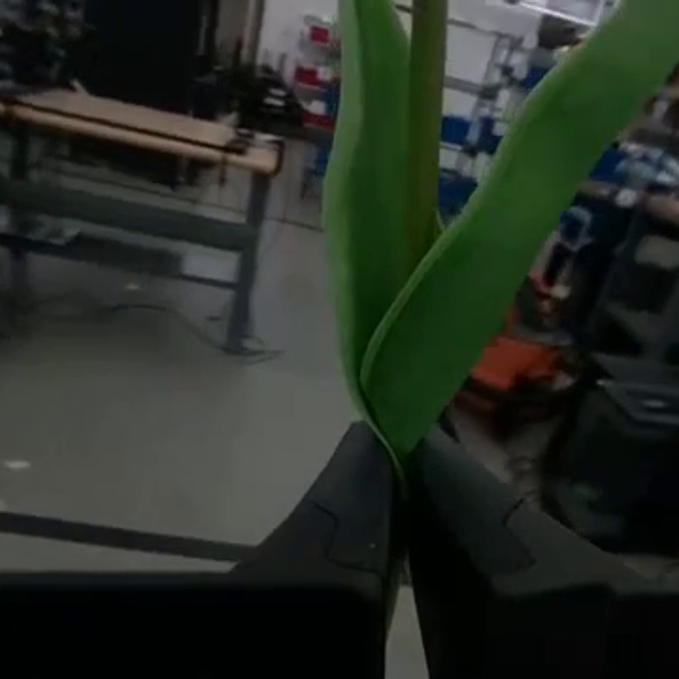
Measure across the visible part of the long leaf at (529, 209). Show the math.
True size ≈ 1.2 cm
Endpoints: (487, 181), (556, 227)
Apparent size = sqrt((556 - 487)^2 + (227 - 181)^2) = 83 px
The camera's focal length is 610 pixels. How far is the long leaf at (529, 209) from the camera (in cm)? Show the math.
Depth = focal length * true size / apparent size = 610 * 1.2 / 83 = 8.8 cm
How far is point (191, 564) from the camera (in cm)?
159.9
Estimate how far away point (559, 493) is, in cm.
214.5
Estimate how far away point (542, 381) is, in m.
2.56
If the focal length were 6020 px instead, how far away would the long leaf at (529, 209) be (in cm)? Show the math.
Depth = focal length * true size / apparent size = 6020 * 1.2 / 83 = 87.0 cm
